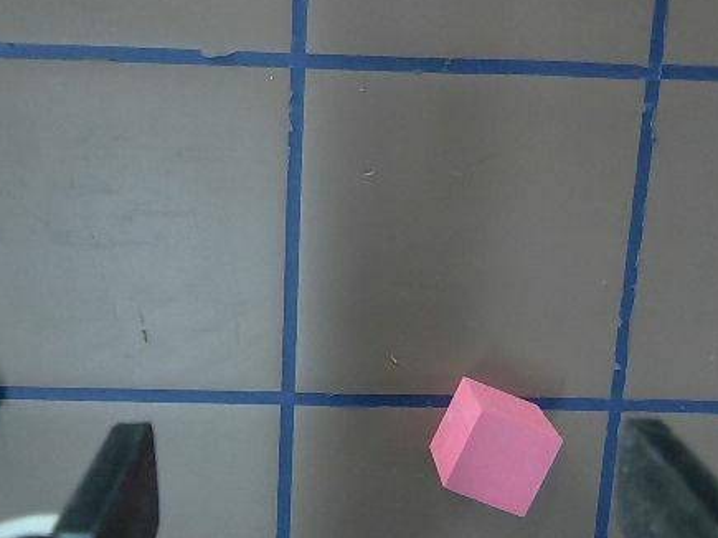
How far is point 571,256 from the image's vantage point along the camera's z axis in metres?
0.544

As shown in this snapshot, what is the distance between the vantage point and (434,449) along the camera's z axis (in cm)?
54.4

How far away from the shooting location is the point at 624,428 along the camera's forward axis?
57.4 centimetres

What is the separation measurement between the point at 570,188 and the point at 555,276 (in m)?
0.062

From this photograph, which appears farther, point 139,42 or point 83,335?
point 83,335

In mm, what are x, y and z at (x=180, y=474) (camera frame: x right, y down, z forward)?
(-130, 150, 561)

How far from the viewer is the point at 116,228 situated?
1.709 feet

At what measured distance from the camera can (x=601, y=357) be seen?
561 mm

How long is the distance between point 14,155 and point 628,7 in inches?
16.51

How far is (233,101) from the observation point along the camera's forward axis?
50.8cm

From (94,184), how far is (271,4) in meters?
0.168

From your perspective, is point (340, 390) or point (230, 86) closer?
point (230, 86)

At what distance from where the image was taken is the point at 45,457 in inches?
21.76

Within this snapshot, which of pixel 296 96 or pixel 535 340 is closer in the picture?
pixel 296 96

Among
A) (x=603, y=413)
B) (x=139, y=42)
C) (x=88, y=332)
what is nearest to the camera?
(x=139, y=42)

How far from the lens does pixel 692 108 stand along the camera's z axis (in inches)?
20.78

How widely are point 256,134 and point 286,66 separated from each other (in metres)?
0.049

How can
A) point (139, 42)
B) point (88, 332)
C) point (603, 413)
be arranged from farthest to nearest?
1. point (603, 413)
2. point (88, 332)
3. point (139, 42)

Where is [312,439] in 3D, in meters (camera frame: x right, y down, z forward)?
(-0.034, 0.124, 0.561)

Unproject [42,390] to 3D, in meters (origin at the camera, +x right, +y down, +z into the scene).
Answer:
(-0.225, 0.086, 0.542)

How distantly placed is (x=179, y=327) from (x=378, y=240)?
15.3cm

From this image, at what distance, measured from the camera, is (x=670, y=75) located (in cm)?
52.2

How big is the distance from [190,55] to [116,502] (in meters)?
0.428
